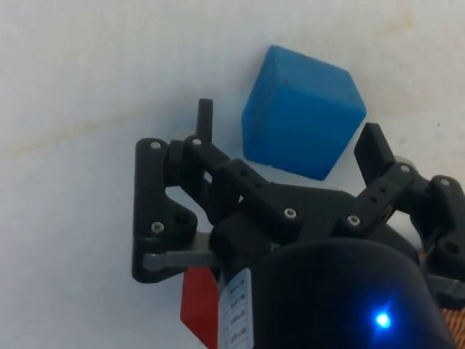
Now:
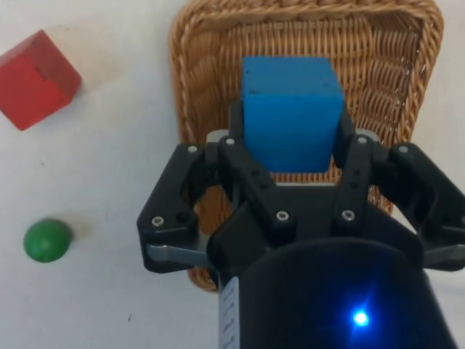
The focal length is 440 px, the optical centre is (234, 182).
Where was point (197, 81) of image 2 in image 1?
hidden
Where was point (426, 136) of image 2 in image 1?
out of view
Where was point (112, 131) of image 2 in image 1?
hidden
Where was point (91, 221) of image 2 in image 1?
out of view
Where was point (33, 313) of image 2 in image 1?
out of view
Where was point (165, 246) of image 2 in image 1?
moved
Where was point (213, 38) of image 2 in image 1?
hidden
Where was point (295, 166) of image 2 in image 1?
moved
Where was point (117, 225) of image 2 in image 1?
out of view
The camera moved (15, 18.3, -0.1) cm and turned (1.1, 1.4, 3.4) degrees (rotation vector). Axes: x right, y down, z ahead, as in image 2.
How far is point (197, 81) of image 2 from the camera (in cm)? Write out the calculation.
Match in image 1: hidden, so can't triangulate
Depth by eye ≈ 34.0 cm
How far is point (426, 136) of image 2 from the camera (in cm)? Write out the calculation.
Match in image 1: out of view, so can't triangulate
Depth by eye ≈ 43.7 cm
